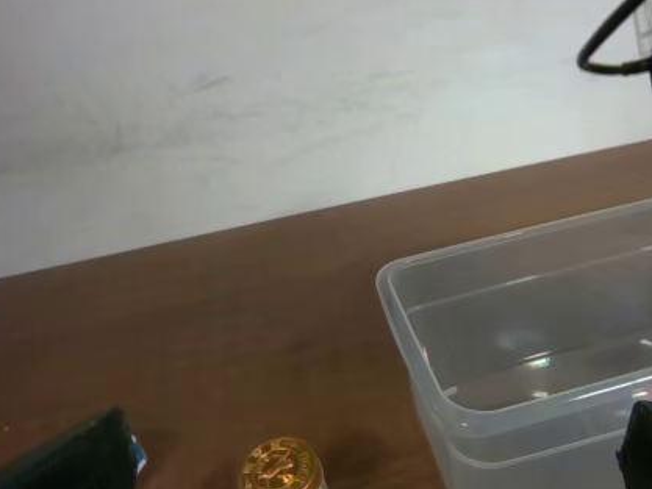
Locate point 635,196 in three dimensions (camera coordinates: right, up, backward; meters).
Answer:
(0.335, 0.053, -0.514)

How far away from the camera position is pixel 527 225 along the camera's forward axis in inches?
19.92

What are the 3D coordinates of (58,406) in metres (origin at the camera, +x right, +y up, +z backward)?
(-0.199, -0.122, -0.401)

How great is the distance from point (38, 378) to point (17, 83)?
304mm

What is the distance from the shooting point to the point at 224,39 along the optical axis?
54.9cm

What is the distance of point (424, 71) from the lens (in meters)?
0.581

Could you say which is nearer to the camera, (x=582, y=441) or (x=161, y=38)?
(x=582, y=441)

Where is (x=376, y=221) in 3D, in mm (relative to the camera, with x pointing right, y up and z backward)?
(58, 27, -580)

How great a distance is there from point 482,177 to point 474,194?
52mm

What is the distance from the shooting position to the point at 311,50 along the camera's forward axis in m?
0.561

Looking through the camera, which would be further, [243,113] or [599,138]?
[599,138]

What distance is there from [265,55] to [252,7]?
0.158ft

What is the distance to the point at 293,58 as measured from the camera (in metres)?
0.563

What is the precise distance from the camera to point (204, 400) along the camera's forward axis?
1.226 feet

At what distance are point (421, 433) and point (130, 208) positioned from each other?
0.448m

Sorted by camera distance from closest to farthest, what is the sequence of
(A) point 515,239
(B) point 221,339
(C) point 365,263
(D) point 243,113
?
(A) point 515,239
(B) point 221,339
(C) point 365,263
(D) point 243,113

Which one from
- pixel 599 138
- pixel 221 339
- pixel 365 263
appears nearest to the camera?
pixel 221 339

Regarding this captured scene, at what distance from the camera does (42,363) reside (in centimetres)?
45.7

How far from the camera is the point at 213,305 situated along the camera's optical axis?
0.487m

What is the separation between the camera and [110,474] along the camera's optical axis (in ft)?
0.299

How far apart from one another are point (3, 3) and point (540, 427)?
1.938ft

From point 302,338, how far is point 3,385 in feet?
0.811

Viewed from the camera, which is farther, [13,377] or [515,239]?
[13,377]
